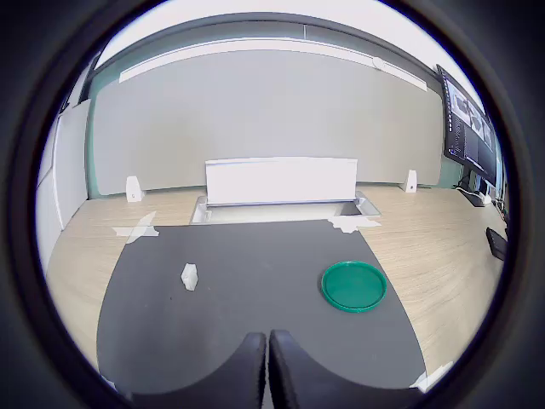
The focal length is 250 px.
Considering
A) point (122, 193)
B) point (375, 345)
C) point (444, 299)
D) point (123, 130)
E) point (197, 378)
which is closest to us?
point (197, 378)

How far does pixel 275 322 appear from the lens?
22.6 cm

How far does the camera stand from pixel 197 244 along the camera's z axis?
0.340 meters

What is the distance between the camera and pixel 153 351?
0.542 feet

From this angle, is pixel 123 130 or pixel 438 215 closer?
pixel 123 130

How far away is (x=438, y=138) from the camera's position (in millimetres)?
464

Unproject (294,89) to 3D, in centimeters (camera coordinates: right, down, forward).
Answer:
(3.7, -23.3, 40.1)

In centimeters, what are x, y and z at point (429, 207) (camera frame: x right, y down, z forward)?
(37.3, -0.9, 45.5)

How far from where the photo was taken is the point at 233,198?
0.480m

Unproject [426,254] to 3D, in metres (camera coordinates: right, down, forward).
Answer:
(0.252, 0.072, 0.310)

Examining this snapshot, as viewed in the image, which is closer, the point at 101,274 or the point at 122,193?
the point at 101,274

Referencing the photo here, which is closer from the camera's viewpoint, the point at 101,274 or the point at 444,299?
the point at 444,299

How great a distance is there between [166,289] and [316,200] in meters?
0.346

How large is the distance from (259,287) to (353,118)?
1.223ft

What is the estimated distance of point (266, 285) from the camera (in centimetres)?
27.3

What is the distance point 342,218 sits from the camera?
16.04 inches

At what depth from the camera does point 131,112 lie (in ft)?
1.220

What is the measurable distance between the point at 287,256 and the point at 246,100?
0.289m

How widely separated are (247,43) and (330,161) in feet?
1.020

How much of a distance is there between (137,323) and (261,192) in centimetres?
35.8

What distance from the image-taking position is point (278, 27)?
1.165 ft

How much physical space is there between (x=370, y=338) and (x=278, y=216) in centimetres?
31.0

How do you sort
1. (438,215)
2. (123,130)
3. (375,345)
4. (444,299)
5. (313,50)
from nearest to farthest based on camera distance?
(375,345)
(444,299)
(313,50)
(123,130)
(438,215)
